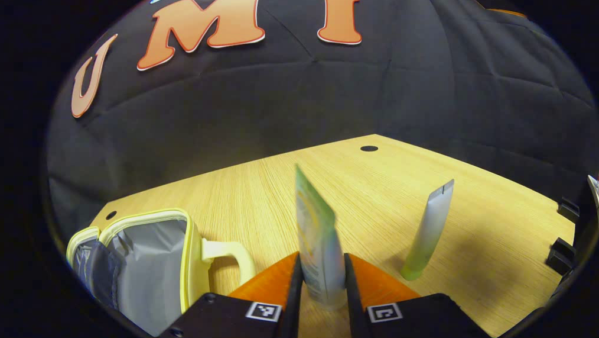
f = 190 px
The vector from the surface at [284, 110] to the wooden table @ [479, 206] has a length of 560 mm.
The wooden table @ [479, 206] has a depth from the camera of 208 mm.
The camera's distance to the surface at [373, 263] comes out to 184 mm.
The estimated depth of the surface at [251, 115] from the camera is 521 mm.
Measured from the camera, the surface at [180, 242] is 222 mm away.
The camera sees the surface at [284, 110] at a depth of 545 mm.
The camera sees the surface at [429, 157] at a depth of 430 mm.
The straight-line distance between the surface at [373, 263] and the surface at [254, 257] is 156 mm.
